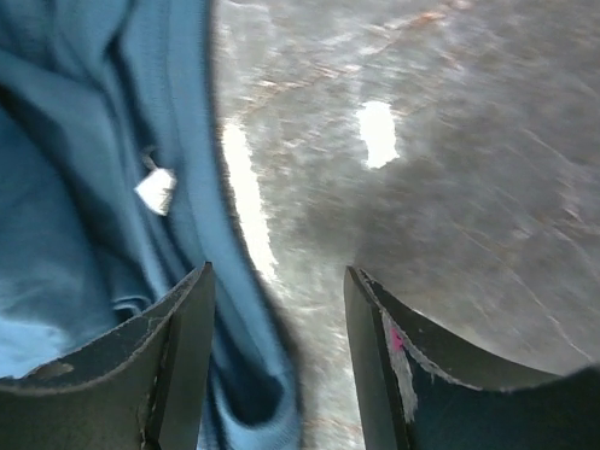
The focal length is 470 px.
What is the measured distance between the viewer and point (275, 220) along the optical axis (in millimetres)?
162

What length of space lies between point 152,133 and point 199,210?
0.033 meters

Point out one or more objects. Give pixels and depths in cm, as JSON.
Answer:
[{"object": "white tag", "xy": [155, 191], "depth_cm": 16.8}]

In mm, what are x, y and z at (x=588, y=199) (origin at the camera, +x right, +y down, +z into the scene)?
(68, -6, 113)

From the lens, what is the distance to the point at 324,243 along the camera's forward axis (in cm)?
15.5

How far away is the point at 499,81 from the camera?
0.114m

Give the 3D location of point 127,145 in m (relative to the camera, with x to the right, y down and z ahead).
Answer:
(-0.063, -0.029, 0.169)

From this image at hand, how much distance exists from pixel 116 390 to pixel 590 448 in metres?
0.055

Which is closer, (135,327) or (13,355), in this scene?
(135,327)

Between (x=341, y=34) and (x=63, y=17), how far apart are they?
10.3cm

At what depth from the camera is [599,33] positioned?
101 millimetres

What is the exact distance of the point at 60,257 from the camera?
0.557 feet

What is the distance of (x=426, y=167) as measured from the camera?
130mm

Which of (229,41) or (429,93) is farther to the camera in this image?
(229,41)

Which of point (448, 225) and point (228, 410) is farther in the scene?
point (228, 410)

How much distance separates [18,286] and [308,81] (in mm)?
119

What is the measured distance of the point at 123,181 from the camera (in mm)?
173

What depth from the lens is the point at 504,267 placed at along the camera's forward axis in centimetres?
12.8
